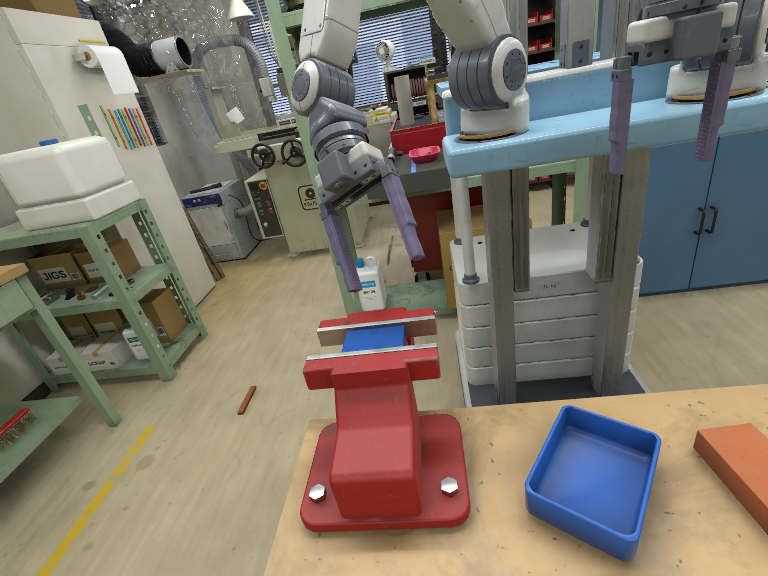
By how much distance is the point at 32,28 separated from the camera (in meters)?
1.854

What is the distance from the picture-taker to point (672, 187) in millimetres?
1730

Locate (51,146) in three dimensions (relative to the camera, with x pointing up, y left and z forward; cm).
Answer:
(57.9, 136.0, 164.1)

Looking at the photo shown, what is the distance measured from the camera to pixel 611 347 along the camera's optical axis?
112.1 centimetres

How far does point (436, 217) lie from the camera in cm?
223.0

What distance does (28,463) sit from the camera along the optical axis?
5.716 ft

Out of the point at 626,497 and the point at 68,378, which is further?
the point at 68,378

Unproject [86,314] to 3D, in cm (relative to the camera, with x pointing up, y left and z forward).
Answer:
(-14.5, 162.6, 219.2)

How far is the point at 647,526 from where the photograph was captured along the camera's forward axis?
34.6 centimetres

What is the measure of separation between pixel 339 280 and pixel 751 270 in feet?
6.444

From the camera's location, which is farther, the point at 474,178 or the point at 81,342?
the point at 81,342

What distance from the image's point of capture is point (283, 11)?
5.541 ft

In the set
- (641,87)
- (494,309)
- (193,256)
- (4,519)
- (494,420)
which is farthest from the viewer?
(193,256)

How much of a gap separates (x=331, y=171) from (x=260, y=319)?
2.203 metres

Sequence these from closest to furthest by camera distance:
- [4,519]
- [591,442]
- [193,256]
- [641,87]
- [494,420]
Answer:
[591,442] < [494,420] < [641,87] < [4,519] < [193,256]

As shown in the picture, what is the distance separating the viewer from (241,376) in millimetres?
2021

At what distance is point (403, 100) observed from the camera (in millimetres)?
2176

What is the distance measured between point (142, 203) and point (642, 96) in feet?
7.020

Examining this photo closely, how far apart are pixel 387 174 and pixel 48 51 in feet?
7.898

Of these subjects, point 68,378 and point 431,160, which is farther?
point 68,378

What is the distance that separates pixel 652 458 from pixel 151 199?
2.816 meters

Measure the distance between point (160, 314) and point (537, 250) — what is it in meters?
1.942

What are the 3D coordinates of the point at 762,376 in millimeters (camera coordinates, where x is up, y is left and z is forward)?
(-322, -1377, 1459)
